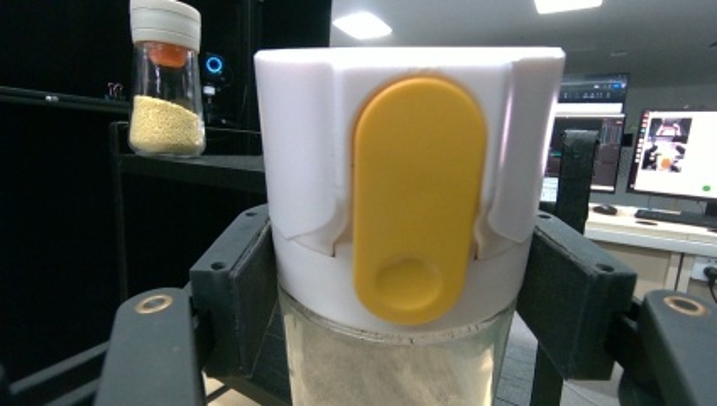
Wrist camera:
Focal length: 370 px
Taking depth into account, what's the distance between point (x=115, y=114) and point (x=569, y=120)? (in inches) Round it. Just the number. 72
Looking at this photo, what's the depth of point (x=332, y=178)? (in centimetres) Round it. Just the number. 6
